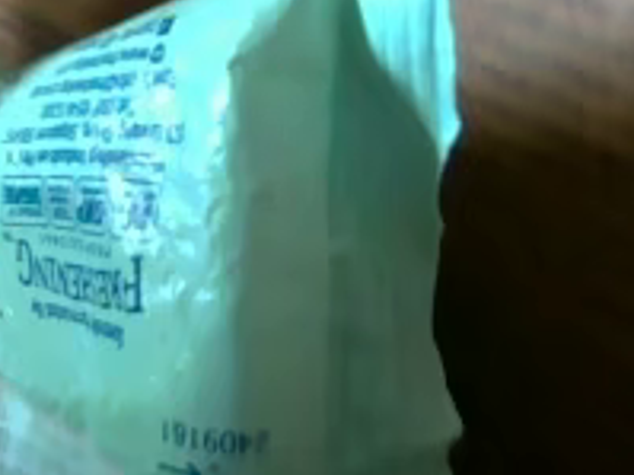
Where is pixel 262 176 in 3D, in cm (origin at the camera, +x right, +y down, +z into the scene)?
(-0.4, -0.4, 7.4)

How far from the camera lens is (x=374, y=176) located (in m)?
0.079

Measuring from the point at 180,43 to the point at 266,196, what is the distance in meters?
0.014

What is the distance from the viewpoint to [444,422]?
0.084 metres

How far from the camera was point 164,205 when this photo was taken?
77 mm

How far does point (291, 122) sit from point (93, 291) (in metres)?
0.023

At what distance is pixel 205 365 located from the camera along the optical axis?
7.5 cm

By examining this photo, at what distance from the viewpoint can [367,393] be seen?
79 mm

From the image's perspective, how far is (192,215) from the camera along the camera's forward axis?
0.246 ft

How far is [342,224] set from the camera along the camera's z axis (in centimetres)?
7.8

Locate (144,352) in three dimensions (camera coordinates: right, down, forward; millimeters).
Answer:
(-13, 9, 79)

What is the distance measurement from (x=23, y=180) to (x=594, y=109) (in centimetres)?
5.0

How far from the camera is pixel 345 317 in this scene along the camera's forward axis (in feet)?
0.257

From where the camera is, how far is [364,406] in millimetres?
79

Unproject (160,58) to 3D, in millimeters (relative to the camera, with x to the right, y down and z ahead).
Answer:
(-12, -14, 79)
